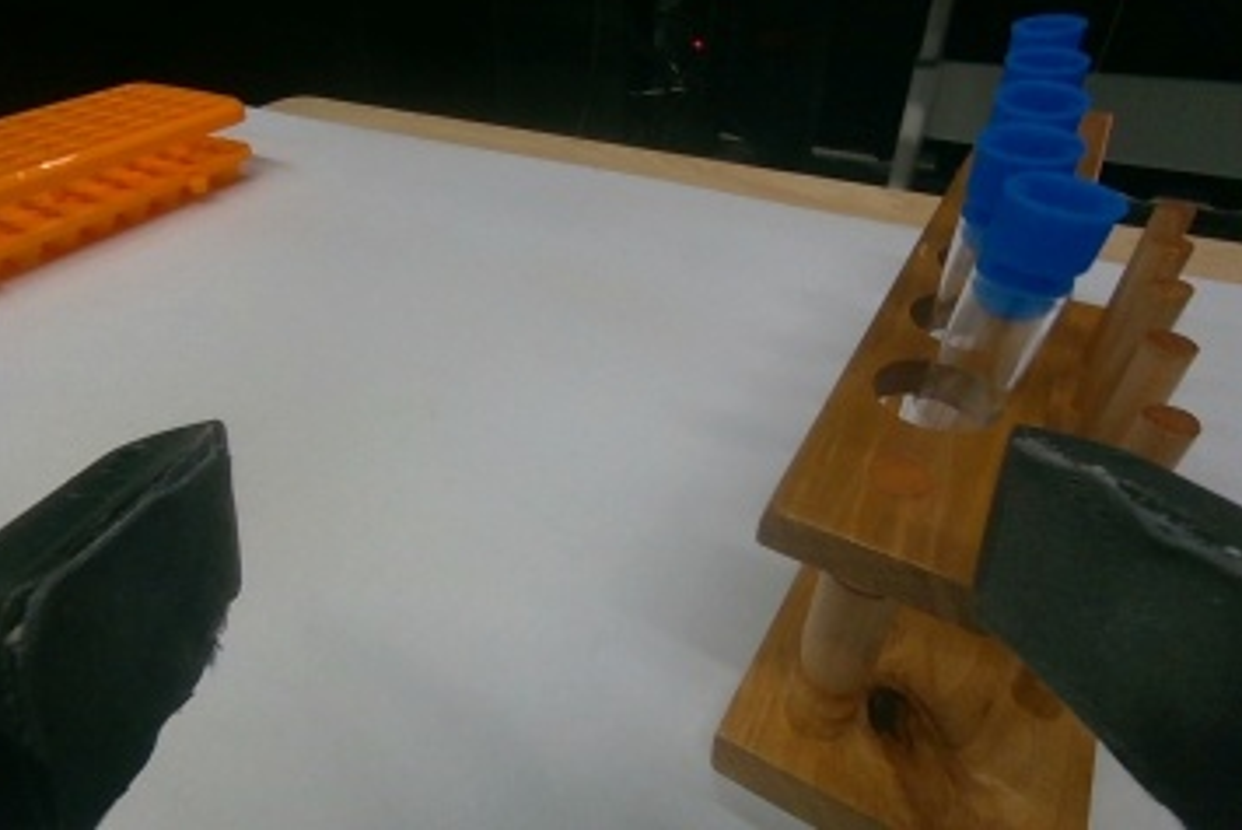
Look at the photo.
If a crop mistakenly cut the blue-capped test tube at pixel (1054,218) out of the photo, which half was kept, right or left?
left
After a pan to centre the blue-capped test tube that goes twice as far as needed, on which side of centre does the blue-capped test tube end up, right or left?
left
